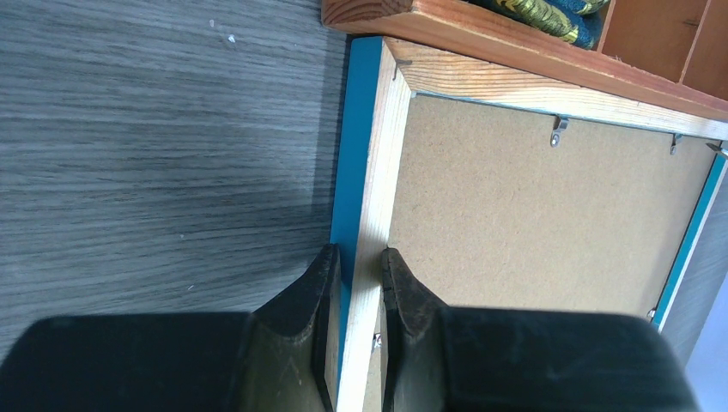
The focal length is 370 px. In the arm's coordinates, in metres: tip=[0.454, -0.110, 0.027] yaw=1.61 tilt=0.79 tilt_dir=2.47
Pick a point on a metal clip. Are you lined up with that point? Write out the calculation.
Metal clip: at (562, 120)
Going straight down, the gripper lands at: (357, 252)
Error right in the picture ≈ 0.127 m
Error up in the picture ≈ 0.047 m
Picture right, in the arm's axes = (cos(yaw), sin(yaw)) = (cos(1.61), sin(1.61)) = (-0.039, 0.999)
Picture up, in the arm's axes = (-sin(yaw), cos(yaw)) = (-0.999, -0.039)
Move = error right * picture right + error up * picture up = 0.127 * (-0.039, 0.999) + 0.047 * (-0.999, -0.039) = (-0.052, 0.125) m
Goal = tip + move = (0.454, -0.110) + (-0.052, 0.125) = (0.402, 0.015) m
Distance to move = sqrt((-0.052)^2 + 0.125^2) = 0.135 m
Lined up (within 0.02 m)? 0.135 >= 0.02, so no
